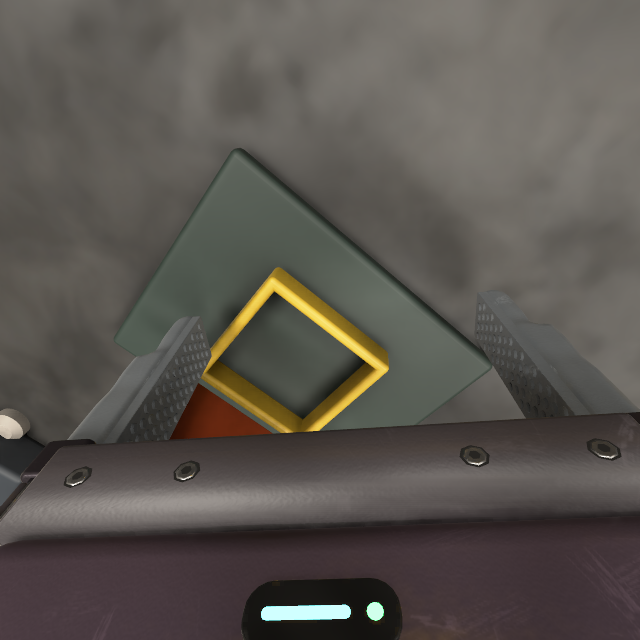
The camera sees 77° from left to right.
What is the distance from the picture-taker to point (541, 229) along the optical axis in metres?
0.16

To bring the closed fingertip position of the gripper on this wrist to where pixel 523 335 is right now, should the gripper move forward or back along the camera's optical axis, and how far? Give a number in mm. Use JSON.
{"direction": "back", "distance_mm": 41}

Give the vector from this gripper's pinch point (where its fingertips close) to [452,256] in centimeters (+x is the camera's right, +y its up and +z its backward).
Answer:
(5.1, 3.0, -0.9)

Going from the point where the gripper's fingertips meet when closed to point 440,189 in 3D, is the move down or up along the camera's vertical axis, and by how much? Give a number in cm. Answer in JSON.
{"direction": "up", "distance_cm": 5.5}

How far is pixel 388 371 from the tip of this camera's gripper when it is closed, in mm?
45

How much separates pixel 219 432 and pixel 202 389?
23 mm

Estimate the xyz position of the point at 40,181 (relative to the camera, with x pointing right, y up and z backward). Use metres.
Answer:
(-0.126, 0.063, -0.180)

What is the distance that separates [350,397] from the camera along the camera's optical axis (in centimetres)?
18.4

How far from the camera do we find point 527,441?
6.9 cm

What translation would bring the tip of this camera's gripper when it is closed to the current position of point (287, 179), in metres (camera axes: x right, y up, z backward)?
(-0.021, 0.061, -0.003)

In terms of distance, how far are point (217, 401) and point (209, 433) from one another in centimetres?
2.0

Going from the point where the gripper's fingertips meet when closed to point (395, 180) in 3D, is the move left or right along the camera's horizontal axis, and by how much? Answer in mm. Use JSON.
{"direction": "right", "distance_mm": 24}

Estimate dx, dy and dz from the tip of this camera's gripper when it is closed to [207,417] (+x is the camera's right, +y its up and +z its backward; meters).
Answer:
(-0.056, -0.040, -0.009)

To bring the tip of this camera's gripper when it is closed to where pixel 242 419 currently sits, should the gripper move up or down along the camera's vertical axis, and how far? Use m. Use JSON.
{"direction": "down", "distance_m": 0.044}

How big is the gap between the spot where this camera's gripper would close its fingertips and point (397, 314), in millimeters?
31

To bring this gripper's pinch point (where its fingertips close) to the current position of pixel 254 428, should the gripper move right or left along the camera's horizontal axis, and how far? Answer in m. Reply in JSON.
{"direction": "left", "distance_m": 0.038}

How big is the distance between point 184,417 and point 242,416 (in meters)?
0.03

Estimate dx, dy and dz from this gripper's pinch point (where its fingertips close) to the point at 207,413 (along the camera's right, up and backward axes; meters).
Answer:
(-0.056, -0.039, -0.011)

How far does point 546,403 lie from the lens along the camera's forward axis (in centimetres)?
10.4

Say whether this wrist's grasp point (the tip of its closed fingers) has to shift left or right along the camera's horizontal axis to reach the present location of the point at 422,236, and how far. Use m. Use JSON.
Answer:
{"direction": "right", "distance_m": 0.037}
